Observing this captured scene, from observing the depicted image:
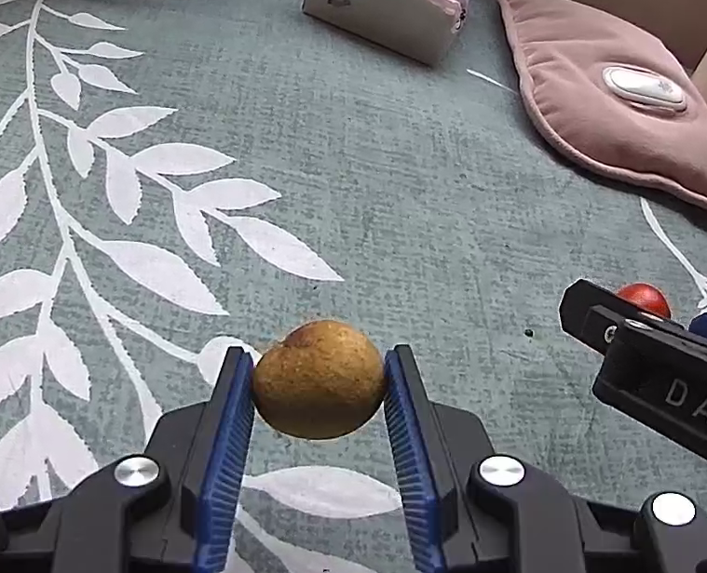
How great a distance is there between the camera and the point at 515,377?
0.642ft

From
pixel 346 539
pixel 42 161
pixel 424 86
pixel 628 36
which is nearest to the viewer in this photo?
pixel 346 539

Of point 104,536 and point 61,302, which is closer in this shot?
point 104,536

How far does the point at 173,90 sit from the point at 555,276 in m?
0.185

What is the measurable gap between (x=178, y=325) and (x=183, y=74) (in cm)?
13.2

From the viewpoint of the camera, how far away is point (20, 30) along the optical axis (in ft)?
0.748

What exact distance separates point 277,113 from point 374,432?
0.479ft

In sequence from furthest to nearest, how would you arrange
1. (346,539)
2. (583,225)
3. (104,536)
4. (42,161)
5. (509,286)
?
(583,225), (509,286), (42,161), (346,539), (104,536)

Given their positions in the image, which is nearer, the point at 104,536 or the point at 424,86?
the point at 104,536

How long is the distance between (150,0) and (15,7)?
0.083 meters

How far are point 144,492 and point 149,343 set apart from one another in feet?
0.309

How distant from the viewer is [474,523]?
0.075 m

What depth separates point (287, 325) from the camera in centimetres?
18.1

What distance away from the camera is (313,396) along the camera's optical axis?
112 mm

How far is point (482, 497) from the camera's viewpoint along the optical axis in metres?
0.077

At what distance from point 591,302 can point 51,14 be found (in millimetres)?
287

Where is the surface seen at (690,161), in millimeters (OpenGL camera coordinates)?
(202, 68, -293)

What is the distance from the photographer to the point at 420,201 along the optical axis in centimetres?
23.8

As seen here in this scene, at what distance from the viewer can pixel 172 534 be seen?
0.071m

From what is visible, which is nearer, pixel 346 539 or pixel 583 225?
pixel 346 539

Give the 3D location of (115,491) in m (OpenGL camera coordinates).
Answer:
(-0.032, -0.030, -0.072)

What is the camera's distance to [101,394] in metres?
0.146

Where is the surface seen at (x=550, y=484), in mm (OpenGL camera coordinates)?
(29, -29, -77)
